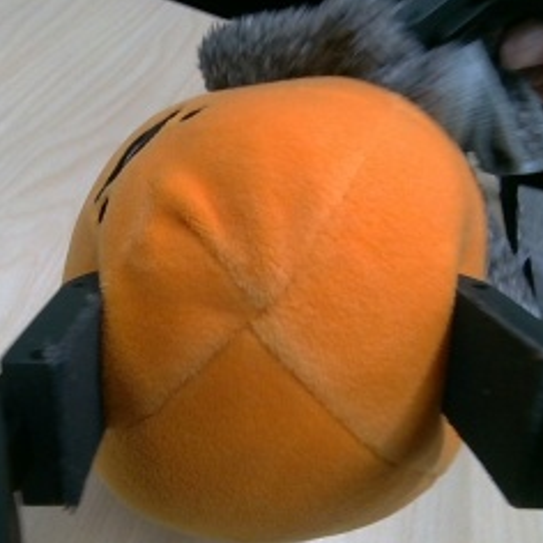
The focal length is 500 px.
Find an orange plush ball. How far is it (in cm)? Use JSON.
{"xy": [279, 235], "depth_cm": 7.8}
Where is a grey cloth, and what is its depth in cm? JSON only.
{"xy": [343, 37], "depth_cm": 15.7}
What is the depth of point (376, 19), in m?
0.154
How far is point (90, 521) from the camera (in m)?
0.154
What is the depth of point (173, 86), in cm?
33.5
